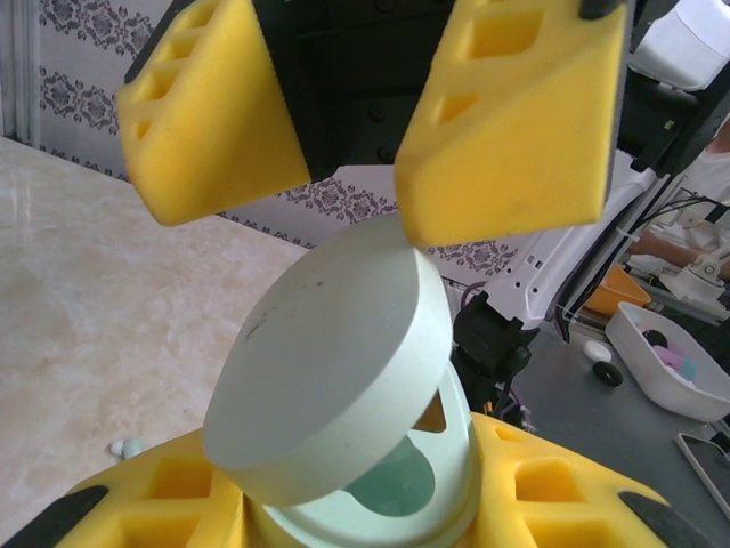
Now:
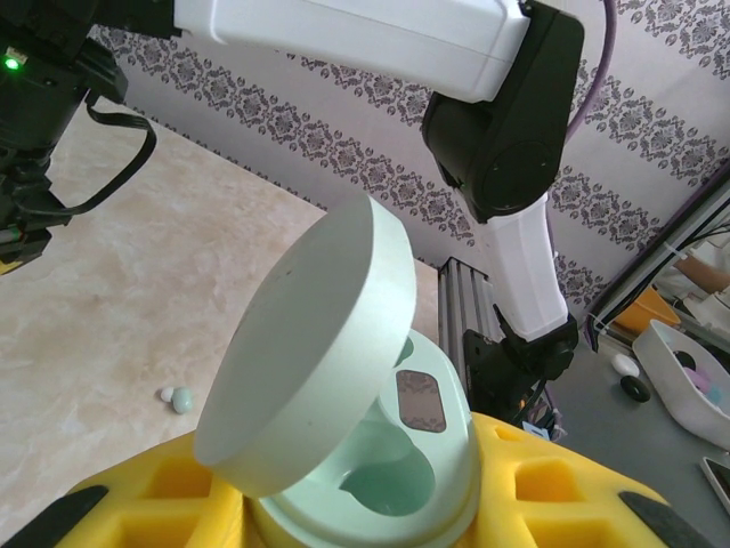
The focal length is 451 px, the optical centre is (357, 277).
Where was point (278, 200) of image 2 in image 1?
[234, 235]
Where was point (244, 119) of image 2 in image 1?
hidden
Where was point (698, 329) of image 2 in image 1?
[676, 303]
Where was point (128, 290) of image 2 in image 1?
[79, 348]
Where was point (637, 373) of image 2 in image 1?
[608, 358]
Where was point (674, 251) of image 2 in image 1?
[626, 235]
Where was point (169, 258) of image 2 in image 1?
[121, 310]
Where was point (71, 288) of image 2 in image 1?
[20, 354]
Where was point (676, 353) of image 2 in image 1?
[647, 333]
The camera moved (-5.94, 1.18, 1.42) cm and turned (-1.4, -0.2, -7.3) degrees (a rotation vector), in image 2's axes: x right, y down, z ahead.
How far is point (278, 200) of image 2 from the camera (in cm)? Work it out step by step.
Same point in image 1: (234, 235)
Lens distortion: small
Without the rotation = (234, 235) rotated by (1.4, 0.2, 7.3) degrees = (242, 209)
Disparity in x = 242 - 278 = -36 px
Pixels from centre = 242 - 357 = -115 px
Depth = (focal length * move right - pixels from centre * move ahead) / disparity = (451 * (-5.94) - (-115) * 1.42) / (-36) = (-2678.94 - (-163.3)) / (-36) = -2515.64 / (-36) = 69.9 cm
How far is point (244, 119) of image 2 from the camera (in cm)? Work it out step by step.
Same point in image 1: hidden, so can't triangulate
Depth by eye ~ 75.7 cm
